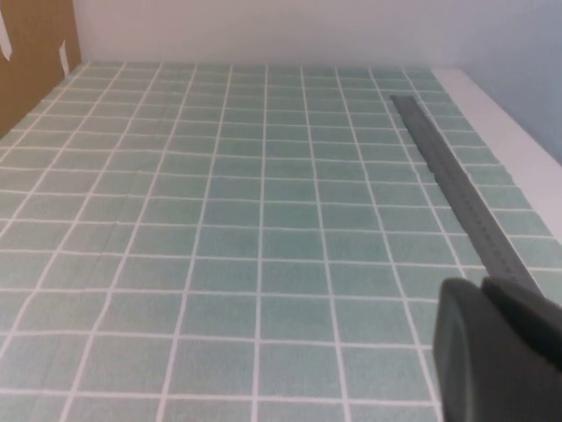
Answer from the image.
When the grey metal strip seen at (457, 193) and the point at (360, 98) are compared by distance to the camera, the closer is the grey metal strip seen at (457, 193).
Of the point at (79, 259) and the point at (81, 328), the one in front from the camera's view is the point at (81, 328).
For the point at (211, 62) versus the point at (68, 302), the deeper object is the point at (211, 62).
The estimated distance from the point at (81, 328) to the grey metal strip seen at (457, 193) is 332 millimeters.
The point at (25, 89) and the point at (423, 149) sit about 415 millimeters from each other.
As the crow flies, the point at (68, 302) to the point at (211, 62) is 500 millimeters.
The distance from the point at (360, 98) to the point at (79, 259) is 420 millimeters.
